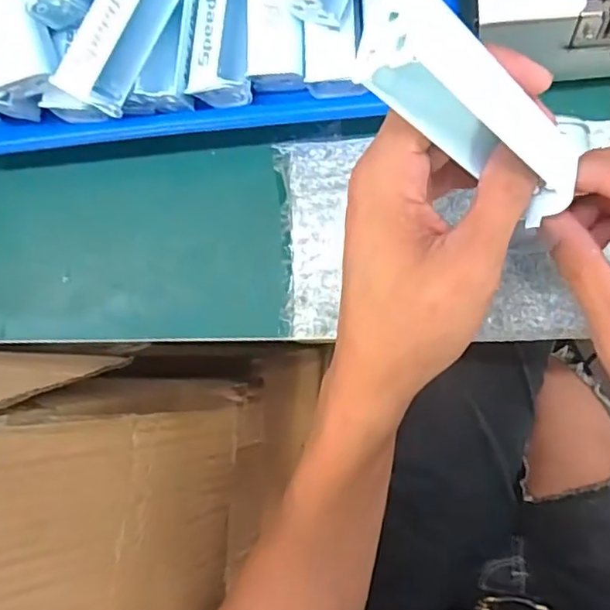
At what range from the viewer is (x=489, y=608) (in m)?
0.441

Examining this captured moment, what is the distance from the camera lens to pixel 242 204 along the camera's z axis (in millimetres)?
379

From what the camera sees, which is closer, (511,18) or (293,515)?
(511,18)

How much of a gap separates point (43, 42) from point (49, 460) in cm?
23.3

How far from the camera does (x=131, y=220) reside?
1.316 ft

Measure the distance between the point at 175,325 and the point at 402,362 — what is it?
0.613 ft

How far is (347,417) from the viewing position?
0.256m

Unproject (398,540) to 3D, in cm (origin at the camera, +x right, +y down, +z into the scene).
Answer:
(7.0, 17.2, 43.9)

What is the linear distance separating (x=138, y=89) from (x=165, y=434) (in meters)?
0.203

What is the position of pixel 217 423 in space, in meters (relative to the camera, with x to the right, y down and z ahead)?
(-0.056, 0.078, 0.413)

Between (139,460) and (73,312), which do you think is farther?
(73,312)

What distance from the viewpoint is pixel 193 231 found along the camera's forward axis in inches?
15.34

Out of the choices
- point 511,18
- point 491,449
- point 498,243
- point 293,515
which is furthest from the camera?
point 491,449

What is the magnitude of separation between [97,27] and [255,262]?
150mm

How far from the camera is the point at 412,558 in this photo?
0.441 meters

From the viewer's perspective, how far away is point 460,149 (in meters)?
0.224

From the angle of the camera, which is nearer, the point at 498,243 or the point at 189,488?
the point at 498,243

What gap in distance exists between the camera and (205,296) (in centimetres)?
37.8

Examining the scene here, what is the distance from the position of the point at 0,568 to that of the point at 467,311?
24.3cm

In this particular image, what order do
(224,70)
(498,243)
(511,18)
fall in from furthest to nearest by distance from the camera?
(224,70) → (511,18) → (498,243)

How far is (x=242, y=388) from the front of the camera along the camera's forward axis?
2.136 feet

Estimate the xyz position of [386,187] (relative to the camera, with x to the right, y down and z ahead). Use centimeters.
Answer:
(3.1, -4.4, 22.0)

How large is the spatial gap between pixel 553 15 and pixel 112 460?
12.54 inches
